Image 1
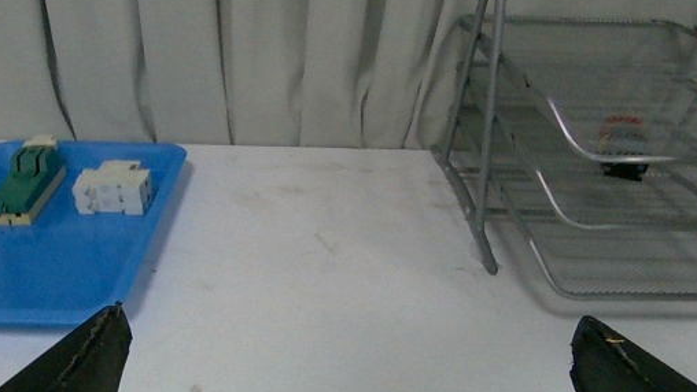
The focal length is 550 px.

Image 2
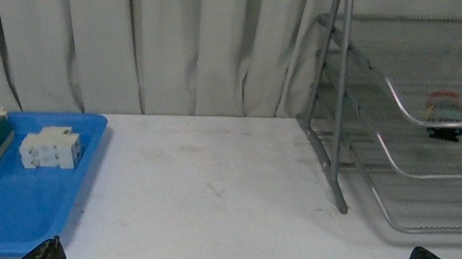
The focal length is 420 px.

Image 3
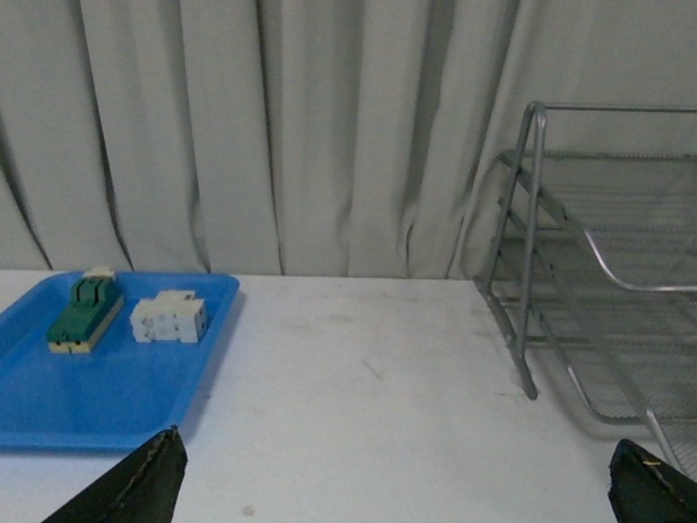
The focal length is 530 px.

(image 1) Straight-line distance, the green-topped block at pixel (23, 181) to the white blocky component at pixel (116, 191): 11.4 cm.
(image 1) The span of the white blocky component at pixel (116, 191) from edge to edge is 8.3 cm.
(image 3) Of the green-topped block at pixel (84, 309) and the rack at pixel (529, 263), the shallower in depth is the rack.
